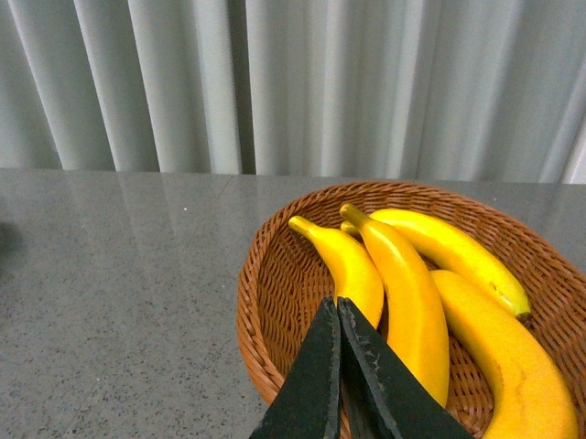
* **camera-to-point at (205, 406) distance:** 0.253 meters
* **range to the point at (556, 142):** 0.583 meters
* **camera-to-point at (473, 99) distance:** 0.568 meters
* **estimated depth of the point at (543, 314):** 0.286 meters
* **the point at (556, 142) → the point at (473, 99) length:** 0.156 meters
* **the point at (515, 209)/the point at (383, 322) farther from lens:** the point at (515, 209)
